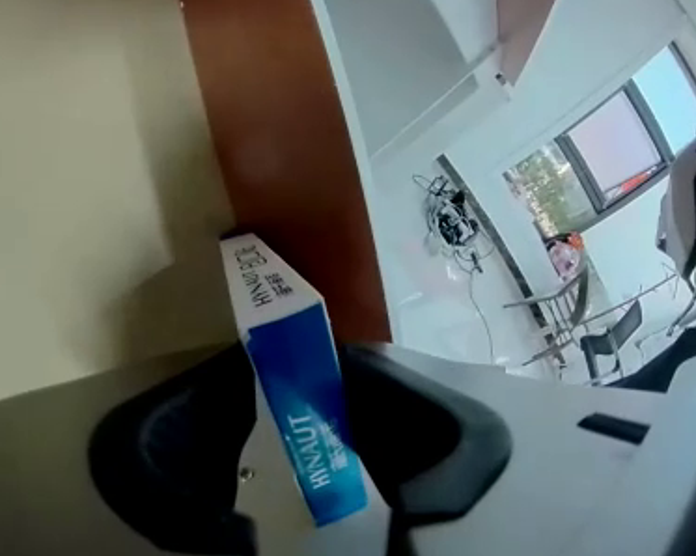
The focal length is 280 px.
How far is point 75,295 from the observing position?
107 millimetres

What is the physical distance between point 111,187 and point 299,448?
6.31 inches

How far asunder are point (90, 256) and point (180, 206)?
0.062 metres

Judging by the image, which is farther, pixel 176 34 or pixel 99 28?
pixel 176 34

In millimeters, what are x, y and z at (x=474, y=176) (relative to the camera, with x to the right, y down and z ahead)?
(1273, -938, 2587)

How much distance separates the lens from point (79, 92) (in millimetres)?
90

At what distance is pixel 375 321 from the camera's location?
0.561ft

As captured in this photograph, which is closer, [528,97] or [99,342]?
[99,342]

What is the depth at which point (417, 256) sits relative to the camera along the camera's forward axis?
1.826 metres

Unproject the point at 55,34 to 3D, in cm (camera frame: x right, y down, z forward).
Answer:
(-16.4, -13.0, 6.6)

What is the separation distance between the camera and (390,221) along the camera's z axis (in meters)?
1.697

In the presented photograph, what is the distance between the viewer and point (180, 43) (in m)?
0.131

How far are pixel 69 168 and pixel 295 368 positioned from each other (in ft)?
0.503

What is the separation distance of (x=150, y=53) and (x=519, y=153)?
294.8 cm

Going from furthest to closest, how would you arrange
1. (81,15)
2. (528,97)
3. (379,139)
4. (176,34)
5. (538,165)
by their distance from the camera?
1. (538,165)
2. (528,97)
3. (379,139)
4. (176,34)
5. (81,15)

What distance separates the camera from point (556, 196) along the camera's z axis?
247.3 cm

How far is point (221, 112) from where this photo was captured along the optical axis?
0.151m

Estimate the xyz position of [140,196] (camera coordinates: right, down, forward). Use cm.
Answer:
(-12.2, -4.3, 13.3)

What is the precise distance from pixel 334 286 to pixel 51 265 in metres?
0.157

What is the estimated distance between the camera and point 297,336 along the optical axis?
8.3cm

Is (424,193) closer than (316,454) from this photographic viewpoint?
No

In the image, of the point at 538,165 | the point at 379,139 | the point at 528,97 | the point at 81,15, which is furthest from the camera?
the point at 538,165

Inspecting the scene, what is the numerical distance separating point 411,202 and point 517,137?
1367 millimetres
